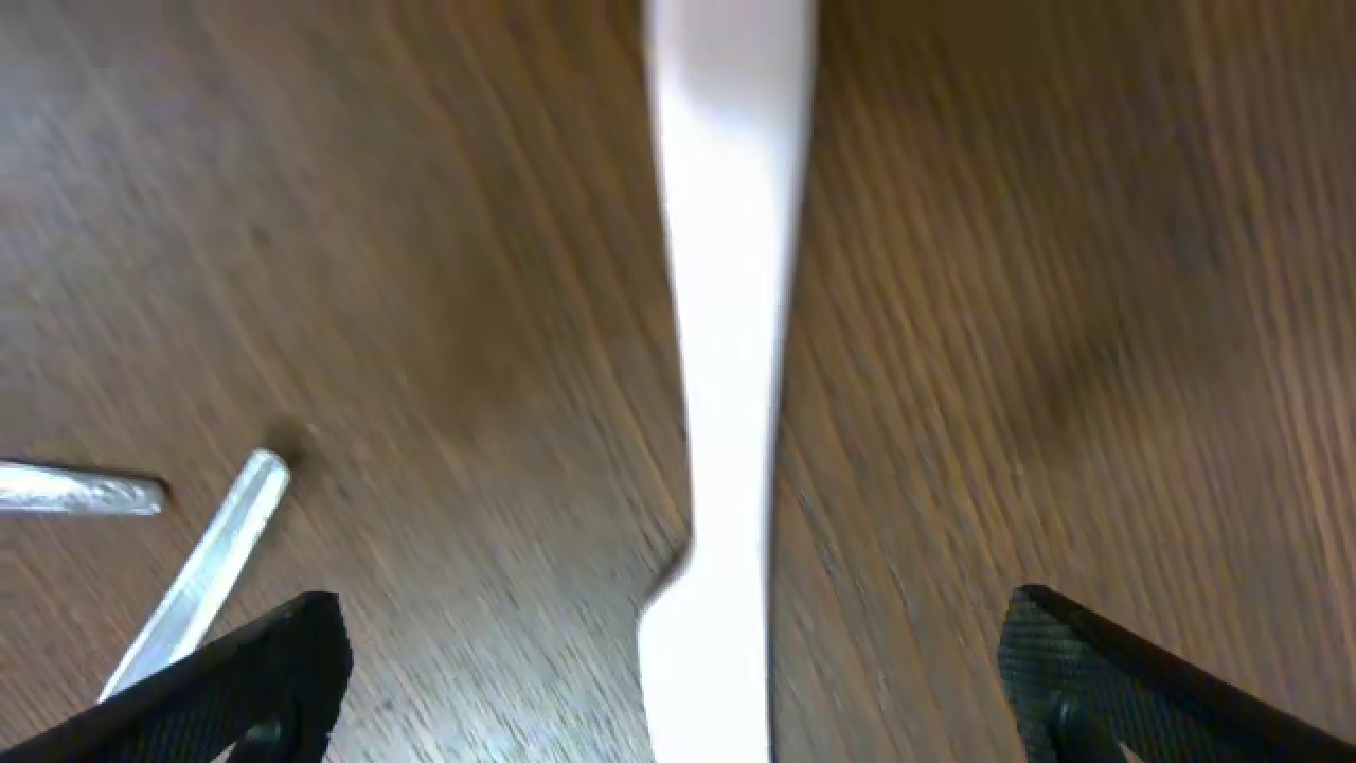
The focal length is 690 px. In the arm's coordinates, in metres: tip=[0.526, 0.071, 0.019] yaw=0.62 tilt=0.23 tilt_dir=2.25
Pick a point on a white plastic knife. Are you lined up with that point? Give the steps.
White plastic knife: at (732, 45)
Spot straight below the gripper: (678, 541)
Gap right in the image ≈ 0.007 m
Gap up in the image ≈ 0.081 m
Image right, in the arm's axes = (cos(yaw), sin(yaw)) = (cos(0.62), sin(0.62)) = (0.814, 0.581)
Image up, in the arm's axes = (-sin(yaw), cos(yaw)) = (-0.581, 0.814)
Move = gap right × image right + gap up × image up = 0.007 × (0.814, 0.581) + 0.081 × (-0.581, 0.814) = (-0.041, 0.070) m
Goal = tip + move = (0.526, 0.071) + (-0.041, 0.070) = (0.485, 0.141) m
Distance to move = √((-0.041)² + 0.070²) = 0.081 m
Lined up (within 0.02 m)? 0.081 ≥ 0.02, so no
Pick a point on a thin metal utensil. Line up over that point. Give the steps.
Thin metal utensil: at (172, 634)
Spot straight below the gripper: (678, 541)
Gap right in the image ≈ -0.096 m
Gap up in the image ≈ -0.021 m
Image right, in the arm's axes = (cos(yaw), sin(yaw)) = (cos(0.62), sin(0.62)) = (0.814, 0.581)
Image up, in the arm's axes = (-sin(yaw), cos(yaw)) = (-0.581, 0.814)
Move = gap right × image right + gap up × image up = -0.096 × (0.814, 0.581) + (-0.021) × (-0.581, 0.814) = (-0.066, -0.073) m
Goal = tip + move = (0.526, 0.071) + (-0.066, -0.073) = (0.460, -0.002) m
Distance to move = √((-0.066)² + (-0.073)²) = 0.098 m
Lined up to begin with (within 0.02 m)? 0.098 ≥ 0.02, so no
